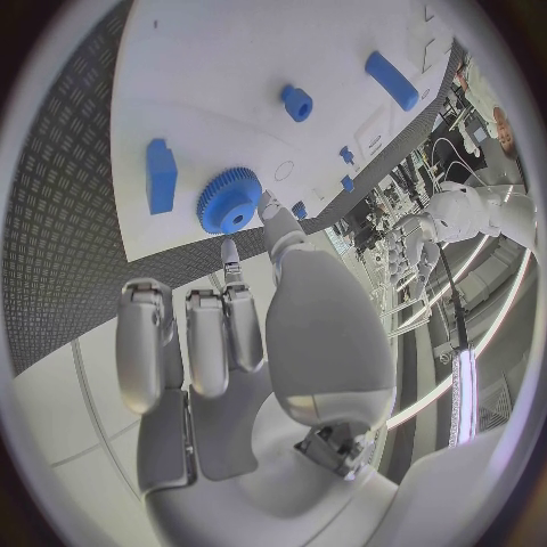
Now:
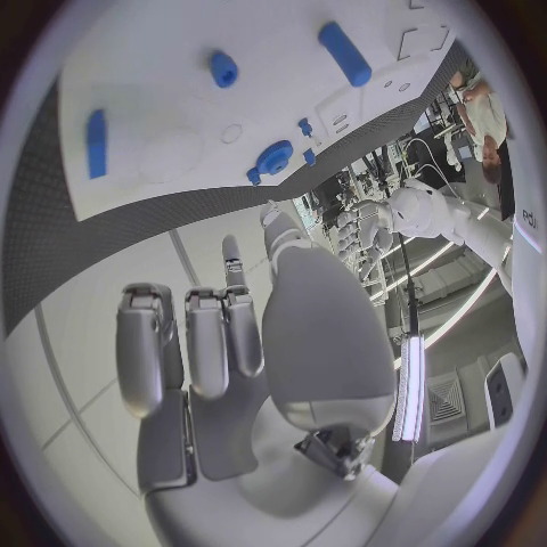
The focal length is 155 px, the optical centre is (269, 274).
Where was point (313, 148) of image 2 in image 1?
[351, 174]
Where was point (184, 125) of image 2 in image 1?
[242, 163]
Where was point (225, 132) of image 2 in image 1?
[278, 169]
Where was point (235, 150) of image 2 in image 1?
[285, 187]
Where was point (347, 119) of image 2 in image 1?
[381, 139]
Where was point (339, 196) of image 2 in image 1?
[369, 217]
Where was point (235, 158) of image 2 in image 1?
[284, 195]
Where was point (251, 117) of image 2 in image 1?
[302, 152]
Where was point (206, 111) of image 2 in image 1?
[264, 147]
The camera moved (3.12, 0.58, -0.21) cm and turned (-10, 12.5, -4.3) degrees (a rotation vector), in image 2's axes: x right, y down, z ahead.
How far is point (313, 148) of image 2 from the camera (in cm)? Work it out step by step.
In image 1: (351, 174)
Lens distortion: too large to triangulate
Depth: about 27.0 cm
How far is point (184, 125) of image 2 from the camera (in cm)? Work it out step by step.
In image 1: (242, 163)
Lens distortion: too large to triangulate
Depth: about 9.0 cm
